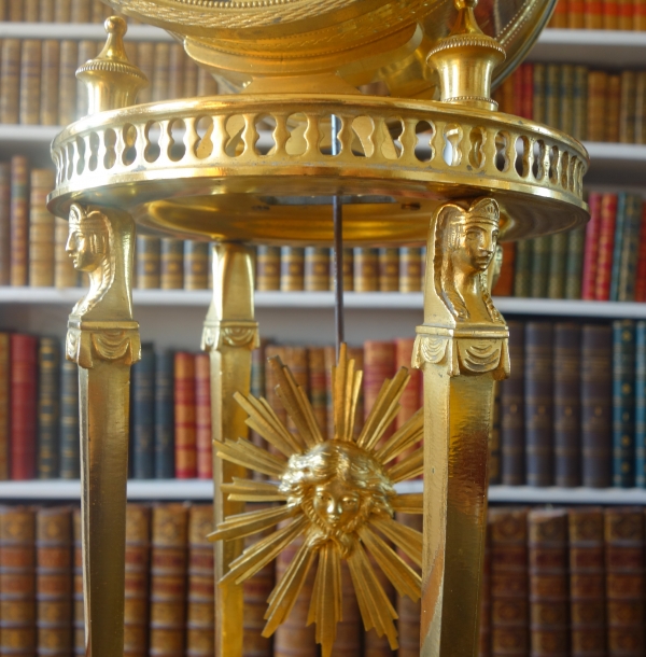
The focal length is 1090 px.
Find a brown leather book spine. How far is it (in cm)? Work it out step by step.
Location: (566, 404)
Edges: (566, 322), (566, 486)
Span in pixels = 486 - 322 = 164 px
Physical span ≈ 19.9 cm
Depth = focal length * physical span / span in pixels = 1090 * 19.9 / 164 = 132.3 cm
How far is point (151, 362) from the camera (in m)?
1.346
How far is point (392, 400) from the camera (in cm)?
90.7
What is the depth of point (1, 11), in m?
1.347
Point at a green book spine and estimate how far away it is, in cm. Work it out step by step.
Location: (623, 402)
Edges: (623, 320), (623, 486)
Span in pixels = 486 - 320 = 166 px
Physical span ≈ 20.1 cm
Depth = focal length * physical span / span in pixels = 1090 * 20.1 / 166 = 132.0 cm
